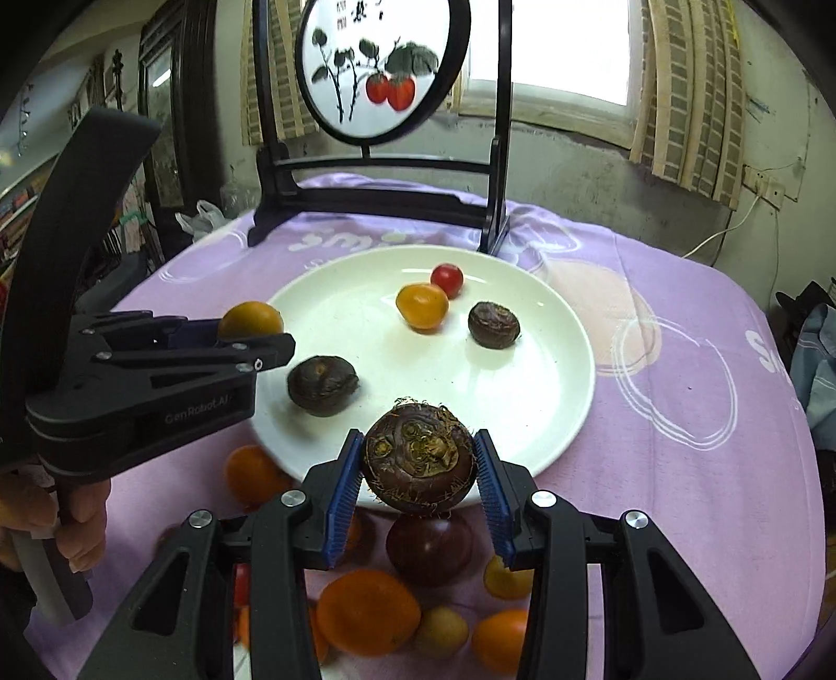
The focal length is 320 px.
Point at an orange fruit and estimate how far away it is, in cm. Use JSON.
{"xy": [367, 612], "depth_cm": 9.8}
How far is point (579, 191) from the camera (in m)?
0.784
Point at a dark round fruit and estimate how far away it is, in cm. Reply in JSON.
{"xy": [419, 463], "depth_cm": 10.1}
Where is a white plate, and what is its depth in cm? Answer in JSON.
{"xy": [529, 393], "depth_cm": 21.5}
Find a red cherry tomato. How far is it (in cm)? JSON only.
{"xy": [448, 277], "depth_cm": 28.1}
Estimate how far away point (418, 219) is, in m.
0.385
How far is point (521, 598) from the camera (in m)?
0.119
